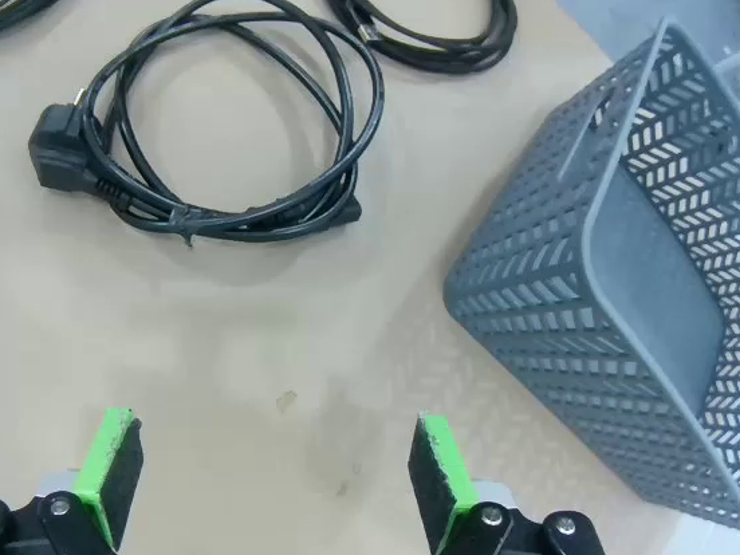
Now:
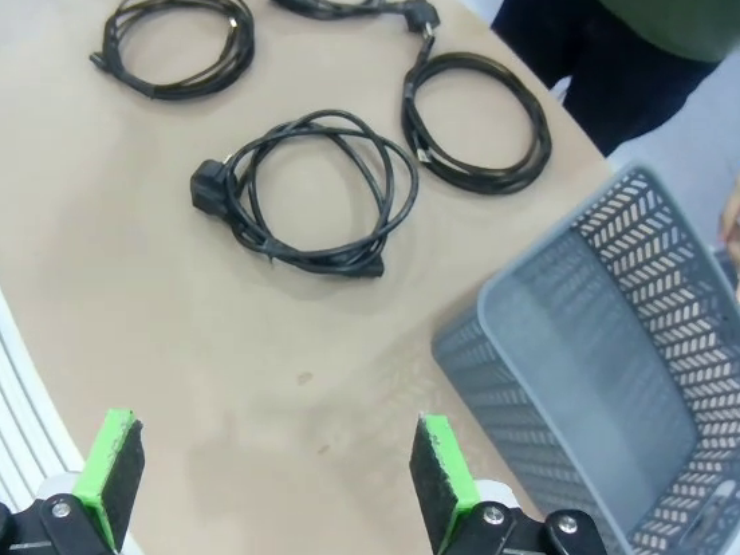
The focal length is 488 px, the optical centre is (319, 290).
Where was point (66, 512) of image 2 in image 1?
on the gripper
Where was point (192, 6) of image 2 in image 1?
out of view
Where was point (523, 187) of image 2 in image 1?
[499, 57]
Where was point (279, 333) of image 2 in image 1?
[229, 346]
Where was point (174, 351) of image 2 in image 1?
[84, 421]
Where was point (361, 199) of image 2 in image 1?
[295, 113]
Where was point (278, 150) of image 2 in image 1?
[153, 64]
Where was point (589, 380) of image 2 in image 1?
[623, 291]
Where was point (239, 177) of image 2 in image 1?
[102, 120]
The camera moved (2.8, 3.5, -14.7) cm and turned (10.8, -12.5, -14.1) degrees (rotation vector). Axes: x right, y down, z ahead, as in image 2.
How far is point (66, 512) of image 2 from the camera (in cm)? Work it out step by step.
Match in image 1: it moves with the camera, so can't triangulate
Estimated depth ≈ 7.6 cm
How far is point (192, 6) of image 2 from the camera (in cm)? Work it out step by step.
Match in image 1: out of view, so can't triangulate
Estimated depth ≈ 46.7 cm
